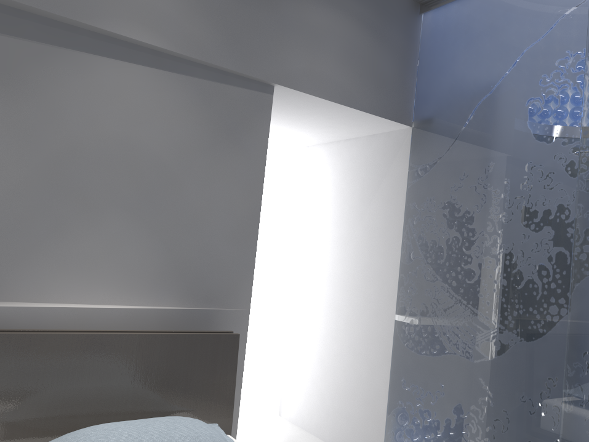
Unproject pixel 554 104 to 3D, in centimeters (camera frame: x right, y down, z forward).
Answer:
(117, -53, 245)

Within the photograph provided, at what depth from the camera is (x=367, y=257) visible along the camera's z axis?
3.40 metres

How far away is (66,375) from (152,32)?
1401mm

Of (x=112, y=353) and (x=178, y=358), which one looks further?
(x=178, y=358)

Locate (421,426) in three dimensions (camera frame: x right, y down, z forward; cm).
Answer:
(66, 108, 287)

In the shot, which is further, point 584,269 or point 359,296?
point 359,296

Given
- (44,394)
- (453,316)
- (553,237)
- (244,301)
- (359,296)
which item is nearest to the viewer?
(44,394)

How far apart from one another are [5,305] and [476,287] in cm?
206

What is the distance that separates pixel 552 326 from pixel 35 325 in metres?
2.08

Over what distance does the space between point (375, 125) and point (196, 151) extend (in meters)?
1.26

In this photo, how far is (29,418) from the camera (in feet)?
6.17

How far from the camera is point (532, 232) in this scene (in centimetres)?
247

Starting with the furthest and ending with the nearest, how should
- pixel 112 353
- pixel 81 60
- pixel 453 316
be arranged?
1. pixel 453 316
2. pixel 81 60
3. pixel 112 353

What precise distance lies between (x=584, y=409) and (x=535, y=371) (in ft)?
0.83

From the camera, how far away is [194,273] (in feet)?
8.08

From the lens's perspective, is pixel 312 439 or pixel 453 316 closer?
pixel 453 316

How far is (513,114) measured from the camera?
2.62m

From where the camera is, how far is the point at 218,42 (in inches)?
97.3

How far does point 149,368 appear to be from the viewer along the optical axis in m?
2.12

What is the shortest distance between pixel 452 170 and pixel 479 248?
0.46 m

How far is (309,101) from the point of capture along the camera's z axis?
289 centimetres

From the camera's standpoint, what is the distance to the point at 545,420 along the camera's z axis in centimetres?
232

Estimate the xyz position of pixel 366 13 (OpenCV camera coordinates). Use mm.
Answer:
(397, -1145, 2994)
